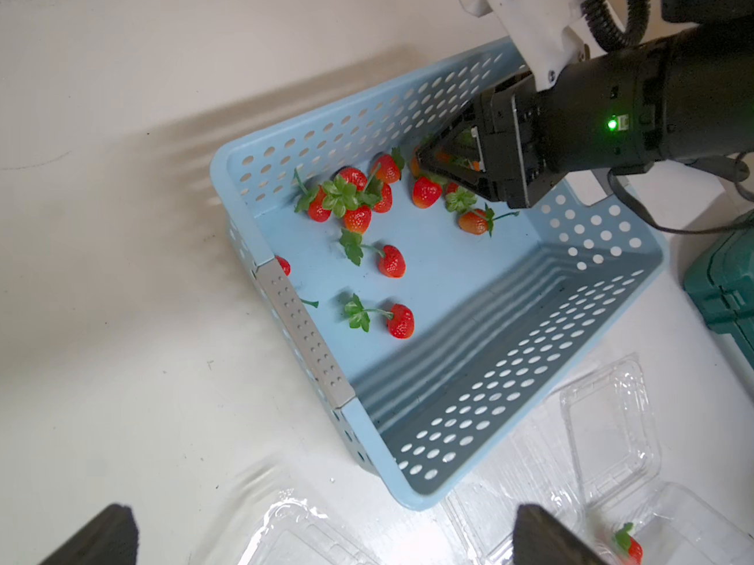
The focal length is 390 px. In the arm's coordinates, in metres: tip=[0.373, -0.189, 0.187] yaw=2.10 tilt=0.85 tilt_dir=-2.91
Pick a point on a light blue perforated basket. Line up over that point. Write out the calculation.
Light blue perforated basket: pixel (513, 298)
Where the gripper would land: (243, 475)
Error right in the picture ≈ 0.231 m
Error up in the picture ≈ 0.134 m
Picture right, in the arm's axes = (cos(yaw), sin(yaw)) = (cos(2.10), sin(2.10)) = (-0.505, 0.863)
Picture up, in the arm's axes = (-sin(yaw), cos(yaw)) = (-0.863, -0.505)
Move = error right * picture right + error up * picture up = 0.231 * (-0.505, 0.863) + 0.134 * (-0.863, -0.505) = (-0.232, 0.132) m
Goal = tip + move = (0.373, -0.189) + (-0.232, 0.132) = (0.141, -0.057) m
Length of the move = sqrt((-0.232)^2 + 0.132^2) = 0.267 m
Lined up already (within 0.02 m)? 0.267 >= 0.02, so no
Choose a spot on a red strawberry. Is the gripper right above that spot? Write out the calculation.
Red strawberry: pixel (390, 264)
Where the gripper would land: (243, 475)
Error right in the picture ≈ 0.101 m
Error up in the picture ≈ 0.141 m
Picture right, in the arm's axes = (cos(yaw), sin(yaw)) = (cos(2.10), sin(2.10)) = (-0.505, 0.863)
Picture up, in the arm's axes = (-sin(yaw), cos(yaw)) = (-0.863, -0.505)
Move = error right * picture right + error up * picture up = 0.101 * (-0.505, 0.863) + 0.141 * (-0.863, -0.505) = (-0.173, 0.016) m
Goal = tip + move = (0.373, -0.189) + (-0.173, 0.016) = (0.200, -0.173) m
Length of the move = sqrt((-0.173)^2 + 0.016^2) = 0.174 m
Lined up (within 0.02 m)? 0.174 >= 0.02, so no
